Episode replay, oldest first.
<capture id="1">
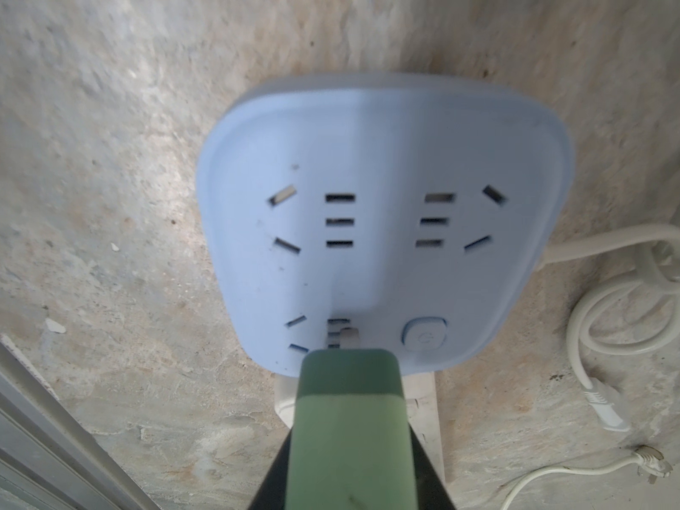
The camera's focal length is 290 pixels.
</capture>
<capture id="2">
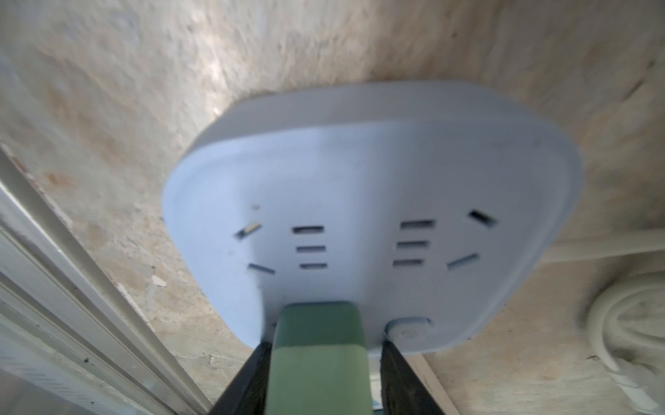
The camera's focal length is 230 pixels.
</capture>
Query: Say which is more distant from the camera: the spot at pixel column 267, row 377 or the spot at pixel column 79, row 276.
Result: the spot at pixel column 79, row 276
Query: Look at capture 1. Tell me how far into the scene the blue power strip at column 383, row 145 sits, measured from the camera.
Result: 2.8 in from the camera.
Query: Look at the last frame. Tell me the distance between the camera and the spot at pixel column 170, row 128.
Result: Around 2.9 in.
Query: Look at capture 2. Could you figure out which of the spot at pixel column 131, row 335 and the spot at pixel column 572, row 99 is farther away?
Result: The spot at pixel column 131, row 335, I'd say.
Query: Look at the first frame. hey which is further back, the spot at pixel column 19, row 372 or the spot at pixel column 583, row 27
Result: Farther: the spot at pixel column 19, row 372
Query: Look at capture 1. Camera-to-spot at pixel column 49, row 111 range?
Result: Approximately 3.4 in.
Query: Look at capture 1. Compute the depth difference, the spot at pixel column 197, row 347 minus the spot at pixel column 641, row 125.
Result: It's 1.5 in farther away.
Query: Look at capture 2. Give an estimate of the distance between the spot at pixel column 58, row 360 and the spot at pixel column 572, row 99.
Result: Looks like 12.3 in.
